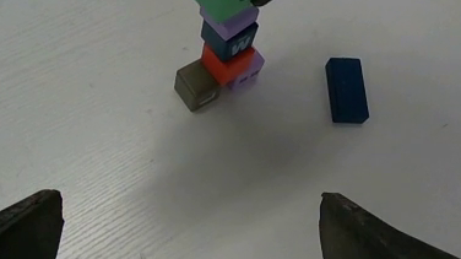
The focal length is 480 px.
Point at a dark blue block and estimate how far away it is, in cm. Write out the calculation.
Position in the image: (343, 70)
Endpoints: (328, 93), (365, 88)
Size in pixels = √((365 − 328)² + (93 − 88)²) = 37 px
Actual size ≈ 3.3 cm
Depth = focal length × actual size / size in pixels = 480 × 3.3 / 37 = 42.8 cm
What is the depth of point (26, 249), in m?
0.122
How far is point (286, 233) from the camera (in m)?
0.391
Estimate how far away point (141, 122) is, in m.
0.408
